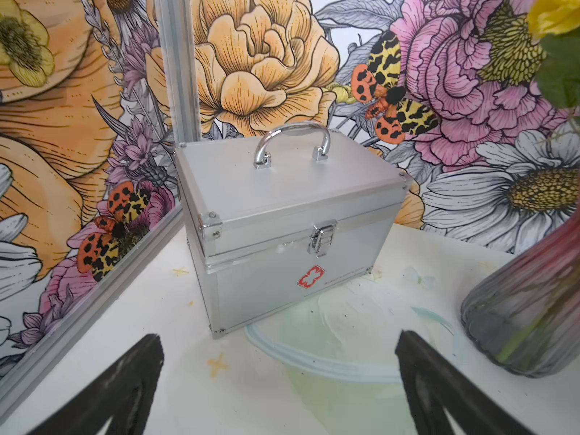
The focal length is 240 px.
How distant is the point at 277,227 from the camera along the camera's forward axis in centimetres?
22.3

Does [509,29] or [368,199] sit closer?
[368,199]

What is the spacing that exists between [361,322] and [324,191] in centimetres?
18.0

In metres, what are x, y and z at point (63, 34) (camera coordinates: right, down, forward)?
(-0.234, -0.178, 0.239)

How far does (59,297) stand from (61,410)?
34.2cm

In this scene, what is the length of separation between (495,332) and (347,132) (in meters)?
0.327

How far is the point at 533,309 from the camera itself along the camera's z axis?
0.269m

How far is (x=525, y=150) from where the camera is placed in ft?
1.255

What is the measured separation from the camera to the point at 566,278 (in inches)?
9.66

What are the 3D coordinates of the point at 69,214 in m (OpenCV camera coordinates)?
(-0.272, -0.003, 0.293)

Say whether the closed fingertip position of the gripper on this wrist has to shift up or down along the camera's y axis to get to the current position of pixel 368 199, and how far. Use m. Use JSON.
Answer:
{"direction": "up", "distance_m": 0.067}

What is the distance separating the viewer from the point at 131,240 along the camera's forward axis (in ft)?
1.343

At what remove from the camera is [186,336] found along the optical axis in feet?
0.916

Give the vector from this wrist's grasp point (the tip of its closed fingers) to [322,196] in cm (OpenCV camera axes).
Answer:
(3.4, -6.7, 14.1)

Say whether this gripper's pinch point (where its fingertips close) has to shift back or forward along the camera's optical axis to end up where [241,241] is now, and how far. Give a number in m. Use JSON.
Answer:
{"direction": "forward", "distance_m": 0.113}

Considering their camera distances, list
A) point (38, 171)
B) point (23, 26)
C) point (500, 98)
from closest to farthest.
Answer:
point (23, 26), point (38, 171), point (500, 98)

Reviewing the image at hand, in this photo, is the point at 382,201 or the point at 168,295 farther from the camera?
the point at 168,295

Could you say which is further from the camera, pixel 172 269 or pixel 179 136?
pixel 179 136

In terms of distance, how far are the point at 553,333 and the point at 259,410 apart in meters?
0.308

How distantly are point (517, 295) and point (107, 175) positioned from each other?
527mm

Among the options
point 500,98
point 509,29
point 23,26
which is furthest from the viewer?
point 500,98

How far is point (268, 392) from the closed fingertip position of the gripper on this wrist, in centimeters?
19.5

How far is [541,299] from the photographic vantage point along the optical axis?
262mm

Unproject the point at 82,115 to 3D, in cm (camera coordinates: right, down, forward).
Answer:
(-24.7, -11.4, 27.9)

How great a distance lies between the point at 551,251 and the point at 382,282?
0.606 feet

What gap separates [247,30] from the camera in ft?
1.224

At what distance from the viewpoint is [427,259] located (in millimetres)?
430
